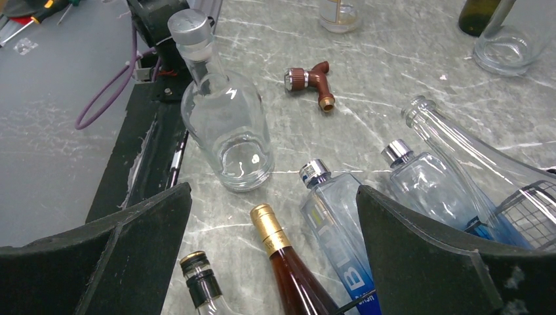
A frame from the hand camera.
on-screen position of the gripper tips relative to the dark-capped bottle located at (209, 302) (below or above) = above
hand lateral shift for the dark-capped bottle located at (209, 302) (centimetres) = 6.7 to the left
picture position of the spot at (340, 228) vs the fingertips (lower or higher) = lower
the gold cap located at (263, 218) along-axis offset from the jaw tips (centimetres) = 8.0
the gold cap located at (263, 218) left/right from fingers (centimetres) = 1.8 to the left
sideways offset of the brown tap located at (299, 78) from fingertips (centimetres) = 3.2 to the right
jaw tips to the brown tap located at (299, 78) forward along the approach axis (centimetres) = 32.3
